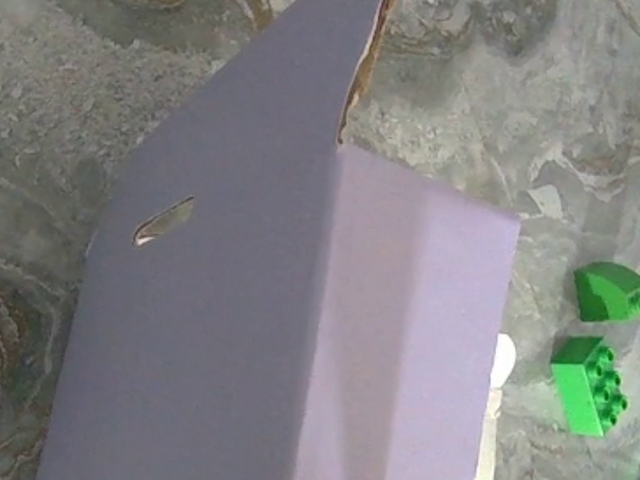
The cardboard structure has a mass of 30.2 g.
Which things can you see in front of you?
I can see a pale purple cardboard piece, two green toy blocks and part of a white object on a grey marbled surface.
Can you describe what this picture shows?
A large, pale purple cardboard structure with a slot cut in it stands on a grey marbled surface, with green toy blocks to its right.
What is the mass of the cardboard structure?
30.2 g
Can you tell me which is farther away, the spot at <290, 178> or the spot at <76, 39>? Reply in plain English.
Comparing the spot at <290, 178> with the spot at <76, 39>, the object at greater depth is the spot at <76, 39>.
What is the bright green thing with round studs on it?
A toy building block
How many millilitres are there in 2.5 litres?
2500 millilitres
